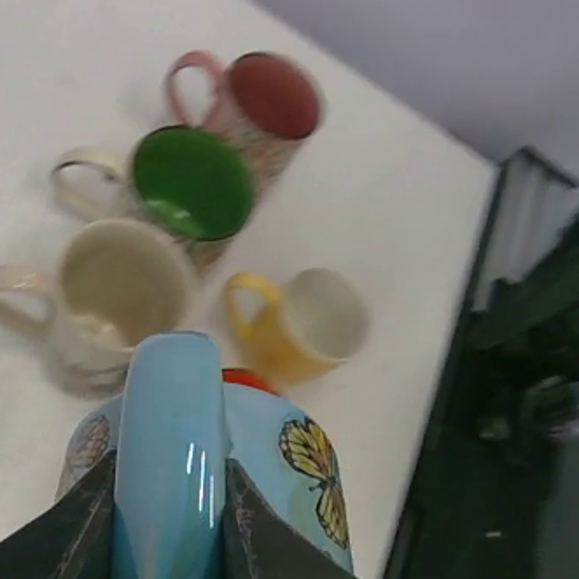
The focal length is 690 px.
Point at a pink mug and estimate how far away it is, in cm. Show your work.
Position in the image: (266, 104)
Opposite edges: (194, 51), (298, 148)
Span in pixels = √((298 − 194)² + (148 − 51)²) = 142 px
Real span ≈ 11.5 cm
Distance = focal length × real span / span in pixels = 690 × 11.5 / 142 = 55.9 cm
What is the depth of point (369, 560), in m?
0.593
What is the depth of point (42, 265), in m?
0.569
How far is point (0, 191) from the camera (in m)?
0.577
